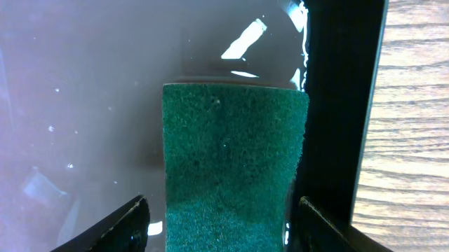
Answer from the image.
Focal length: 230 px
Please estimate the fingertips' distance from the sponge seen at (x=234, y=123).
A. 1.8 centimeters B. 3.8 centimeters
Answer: B
